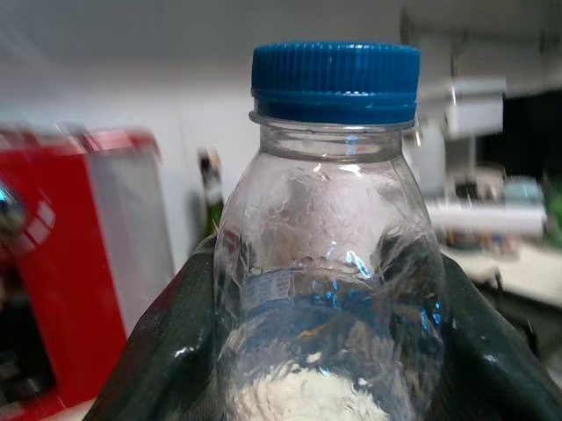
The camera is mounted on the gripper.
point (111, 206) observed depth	337 mm
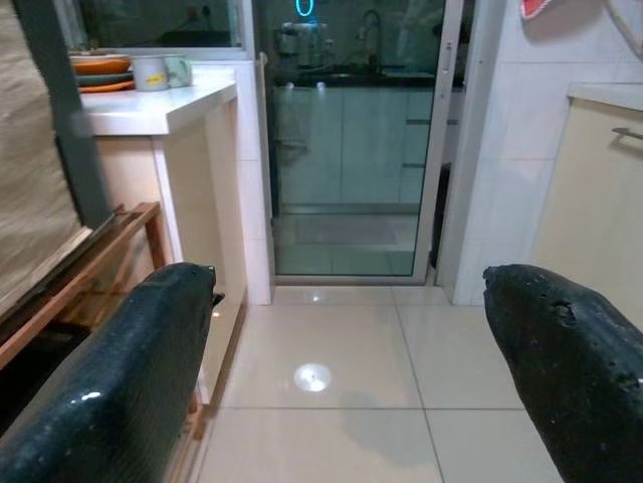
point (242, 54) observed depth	1108 mm
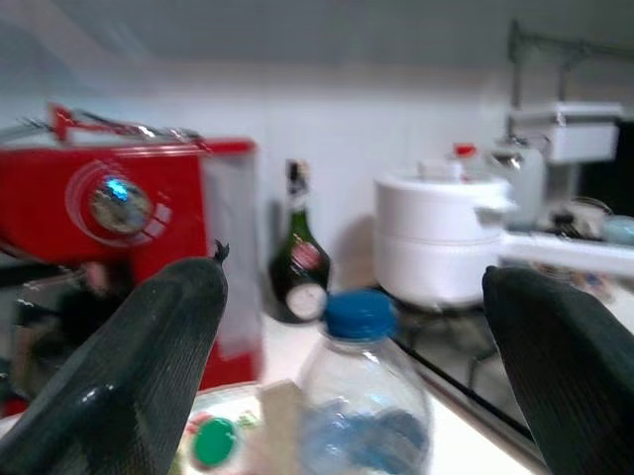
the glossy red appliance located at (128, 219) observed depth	338 mm
